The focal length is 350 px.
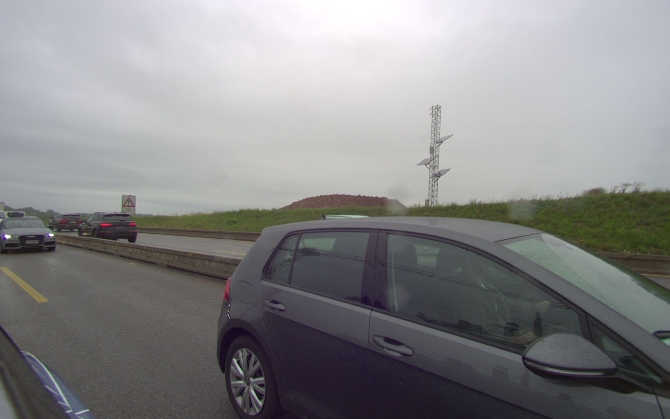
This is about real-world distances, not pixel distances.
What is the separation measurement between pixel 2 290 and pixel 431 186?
105ft

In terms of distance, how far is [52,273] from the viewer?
30.0ft

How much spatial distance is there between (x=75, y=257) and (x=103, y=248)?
3.60 feet

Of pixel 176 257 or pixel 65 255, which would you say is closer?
pixel 176 257

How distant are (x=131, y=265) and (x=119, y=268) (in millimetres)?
641

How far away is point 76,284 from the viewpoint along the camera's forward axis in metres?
7.58

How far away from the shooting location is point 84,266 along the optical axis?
10.4 meters

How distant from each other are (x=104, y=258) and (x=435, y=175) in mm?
28213

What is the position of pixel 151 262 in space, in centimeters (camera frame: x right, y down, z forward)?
(-540, 158, 1056)

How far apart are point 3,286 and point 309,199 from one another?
1642 inches

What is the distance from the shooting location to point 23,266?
10.6 m

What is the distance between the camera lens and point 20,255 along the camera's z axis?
13776 millimetres

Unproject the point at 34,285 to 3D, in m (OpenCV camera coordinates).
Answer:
(-6.24, 1.59, 7.36)

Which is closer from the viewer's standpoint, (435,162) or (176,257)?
(176,257)

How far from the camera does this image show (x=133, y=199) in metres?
37.1

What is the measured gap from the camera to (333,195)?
45.3 metres

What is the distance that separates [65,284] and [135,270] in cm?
196

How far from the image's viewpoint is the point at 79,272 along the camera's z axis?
9045 millimetres

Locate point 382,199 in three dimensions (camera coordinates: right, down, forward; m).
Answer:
(6.78, -1.04, 44.49)

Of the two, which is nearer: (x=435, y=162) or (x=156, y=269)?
(x=156, y=269)

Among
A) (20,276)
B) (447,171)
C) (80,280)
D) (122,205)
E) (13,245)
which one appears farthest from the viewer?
(122,205)

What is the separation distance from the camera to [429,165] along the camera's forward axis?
3411 cm

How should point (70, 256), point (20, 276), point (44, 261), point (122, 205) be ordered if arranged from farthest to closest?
point (122, 205)
point (70, 256)
point (44, 261)
point (20, 276)
